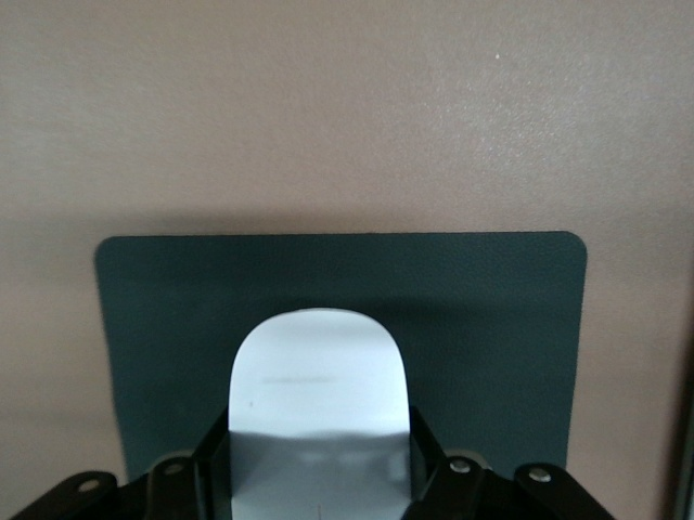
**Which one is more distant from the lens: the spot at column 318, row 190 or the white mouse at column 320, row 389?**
spot at column 318, row 190

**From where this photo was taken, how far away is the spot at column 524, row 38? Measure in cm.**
15.5

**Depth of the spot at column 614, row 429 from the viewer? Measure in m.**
0.187

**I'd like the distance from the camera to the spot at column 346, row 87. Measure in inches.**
6.4

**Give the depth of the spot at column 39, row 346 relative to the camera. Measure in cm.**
18.9

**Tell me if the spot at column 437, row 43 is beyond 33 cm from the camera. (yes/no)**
No

